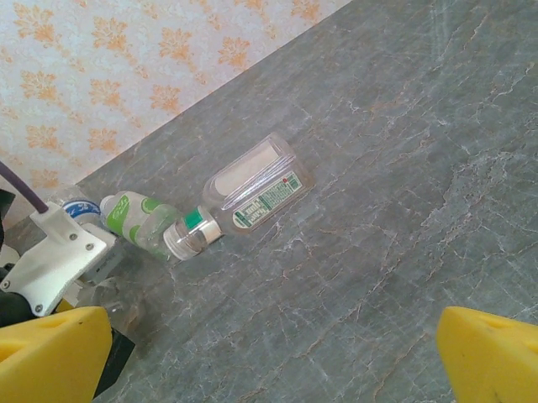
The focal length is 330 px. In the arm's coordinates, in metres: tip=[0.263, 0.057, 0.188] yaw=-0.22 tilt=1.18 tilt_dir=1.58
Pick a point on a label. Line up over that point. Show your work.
Label: at (255, 210)
Where the gripper would land: (399, 397)
Offset right in the picture: about -0.096 m
Offset up in the picture: about 0.164 m
Picture right, in the arm's axes = (cos(yaw), sin(yaw)) = (cos(-0.22), sin(-0.22)) = (0.976, -0.218)
Picture up, in the arm's axes = (-sin(yaw), cos(yaw)) = (0.218, 0.976)
Move = offset right * picture right + offset up * picture up = -0.096 * (0.976, -0.218) + 0.164 * (0.218, 0.976) = (-0.058, 0.181) m
Target = tip + move = (0.263, 0.057) + (-0.058, 0.181) = (0.205, 0.238) m
Length of the move = sqrt((-0.058)^2 + 0.181^2) = 0.190 m
Lined up already (within 0.02 m)? 0.190 >= 0.02, so no
